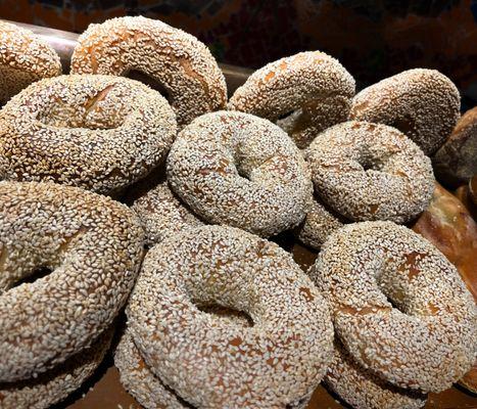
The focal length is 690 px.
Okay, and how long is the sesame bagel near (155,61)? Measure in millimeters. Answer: Around 108 millimeters, longest side.
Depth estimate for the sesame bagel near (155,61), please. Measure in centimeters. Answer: It's 48.8 centimeters away.
